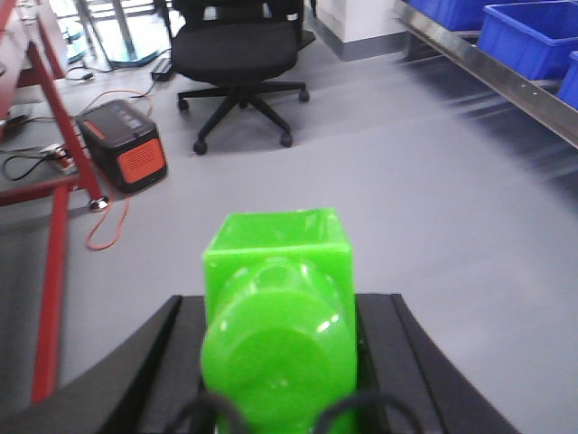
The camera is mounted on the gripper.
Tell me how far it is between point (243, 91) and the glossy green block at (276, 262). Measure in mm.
Roughly 2000 mm

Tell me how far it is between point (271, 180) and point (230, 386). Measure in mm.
Roughly 1736 mm

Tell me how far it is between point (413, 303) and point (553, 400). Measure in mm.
Roughly 409 mm

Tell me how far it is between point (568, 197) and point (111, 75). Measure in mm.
Roughly 2308 mm

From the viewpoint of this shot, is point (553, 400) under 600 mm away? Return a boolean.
False

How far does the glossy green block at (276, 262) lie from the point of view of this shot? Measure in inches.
Roughly 3.8 in

